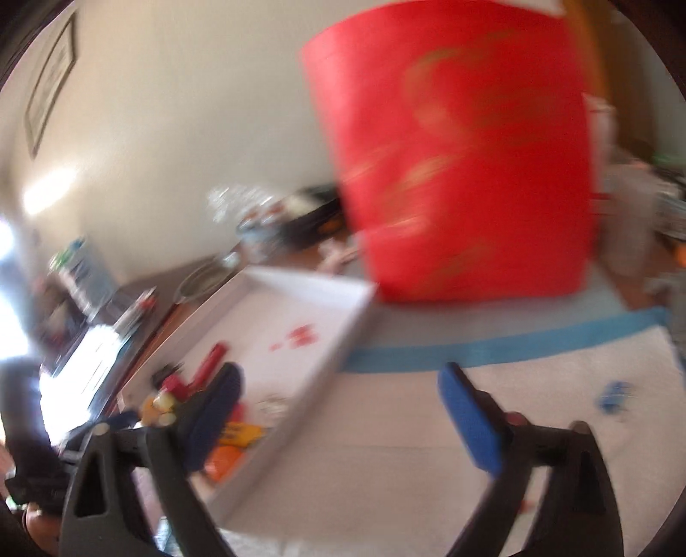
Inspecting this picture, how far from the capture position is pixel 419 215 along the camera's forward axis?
21.2 centimetres

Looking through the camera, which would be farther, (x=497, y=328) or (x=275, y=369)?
(x=275, y=369)

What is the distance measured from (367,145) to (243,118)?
607 mm

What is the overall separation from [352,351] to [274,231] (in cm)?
30.1

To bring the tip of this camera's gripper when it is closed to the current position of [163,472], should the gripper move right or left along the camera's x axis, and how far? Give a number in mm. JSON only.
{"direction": "left", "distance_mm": 49}

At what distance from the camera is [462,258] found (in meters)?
0.22

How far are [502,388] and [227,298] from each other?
0.40 metres

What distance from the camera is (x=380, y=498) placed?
0.493ft

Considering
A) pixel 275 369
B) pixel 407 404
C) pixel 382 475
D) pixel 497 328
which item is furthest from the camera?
pixel 275 369

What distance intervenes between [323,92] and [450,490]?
327 mm

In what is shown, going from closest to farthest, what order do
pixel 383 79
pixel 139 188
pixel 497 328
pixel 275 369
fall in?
1. pixel 383 79
2. pixel 497 328
3. pixel 275 369
4. pixel 139 188

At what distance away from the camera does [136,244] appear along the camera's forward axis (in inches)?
38.13

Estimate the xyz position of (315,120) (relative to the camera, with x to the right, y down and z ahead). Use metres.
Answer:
(-0.064, -0.431, 0.570)

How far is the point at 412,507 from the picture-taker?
5.41 inches

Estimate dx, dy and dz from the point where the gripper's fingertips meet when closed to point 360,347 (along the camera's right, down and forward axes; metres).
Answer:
(0.020, 0.025, 0.149)

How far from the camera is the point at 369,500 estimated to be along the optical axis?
151mm

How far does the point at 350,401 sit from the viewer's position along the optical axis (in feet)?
0.75

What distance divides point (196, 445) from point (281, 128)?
72.3 centimetres

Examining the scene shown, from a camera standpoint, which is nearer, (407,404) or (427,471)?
(427,471)

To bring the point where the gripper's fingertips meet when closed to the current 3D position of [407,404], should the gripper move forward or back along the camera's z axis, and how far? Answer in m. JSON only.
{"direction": "forward", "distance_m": 0.081}

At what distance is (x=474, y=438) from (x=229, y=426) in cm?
21.4

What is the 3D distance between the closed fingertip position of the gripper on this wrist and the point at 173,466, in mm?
93

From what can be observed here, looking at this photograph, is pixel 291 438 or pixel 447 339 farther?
pixel 447 339

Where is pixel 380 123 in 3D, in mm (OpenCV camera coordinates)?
(30, -127, 172)

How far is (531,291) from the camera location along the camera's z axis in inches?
8.68

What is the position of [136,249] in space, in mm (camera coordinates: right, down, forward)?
(-984, -195, 988)

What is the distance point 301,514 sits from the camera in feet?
0.49
